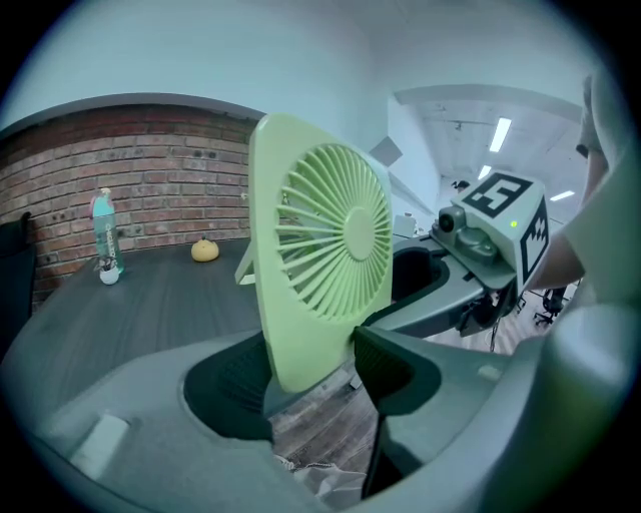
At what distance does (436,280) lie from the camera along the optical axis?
0.369 ft

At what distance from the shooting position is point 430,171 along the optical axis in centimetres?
297.6

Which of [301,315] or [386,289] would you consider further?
[386,289]

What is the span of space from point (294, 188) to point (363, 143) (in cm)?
140.1

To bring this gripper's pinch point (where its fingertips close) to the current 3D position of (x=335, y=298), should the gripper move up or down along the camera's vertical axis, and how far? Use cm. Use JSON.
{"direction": "up", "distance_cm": 2.6}

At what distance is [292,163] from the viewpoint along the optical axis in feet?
0.228

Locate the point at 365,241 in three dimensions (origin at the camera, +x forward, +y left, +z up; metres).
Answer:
(0.102, -0.033, 0.008)

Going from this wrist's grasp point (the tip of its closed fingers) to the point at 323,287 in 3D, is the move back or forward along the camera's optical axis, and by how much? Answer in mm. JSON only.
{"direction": "back", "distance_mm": 26}

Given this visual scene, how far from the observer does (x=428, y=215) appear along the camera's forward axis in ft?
13.320

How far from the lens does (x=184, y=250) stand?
0.538 meters

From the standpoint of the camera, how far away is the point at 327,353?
8.4cm

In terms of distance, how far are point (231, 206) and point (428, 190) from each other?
4222mm

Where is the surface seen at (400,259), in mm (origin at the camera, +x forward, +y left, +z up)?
(150, -88, -5)

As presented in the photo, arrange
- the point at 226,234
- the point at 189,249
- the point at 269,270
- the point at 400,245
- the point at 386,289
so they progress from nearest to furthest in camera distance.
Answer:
the point at 269,270, the point at 386,289, the point at 400,245, the point at 189,249, the point at 226,234

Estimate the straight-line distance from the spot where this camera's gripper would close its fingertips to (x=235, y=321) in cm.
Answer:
23.2

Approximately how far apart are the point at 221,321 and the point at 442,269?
13.33 inches

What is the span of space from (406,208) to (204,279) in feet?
10.487

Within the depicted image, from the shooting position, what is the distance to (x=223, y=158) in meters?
0.625

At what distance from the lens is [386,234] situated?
0.369 feet

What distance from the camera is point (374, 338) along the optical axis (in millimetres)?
71

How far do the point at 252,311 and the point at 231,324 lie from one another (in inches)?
2.10

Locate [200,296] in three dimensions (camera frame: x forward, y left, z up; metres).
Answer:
(0.300, 0.277, -0.100)

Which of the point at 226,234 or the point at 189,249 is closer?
the point at 189,249

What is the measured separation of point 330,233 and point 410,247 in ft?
0.348

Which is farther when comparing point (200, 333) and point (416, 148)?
point (416, 148)

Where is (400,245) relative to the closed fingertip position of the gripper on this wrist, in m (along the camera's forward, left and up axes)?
(0.049, -0.085, 0.062)

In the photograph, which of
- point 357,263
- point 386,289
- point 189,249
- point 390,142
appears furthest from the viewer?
point 390,142
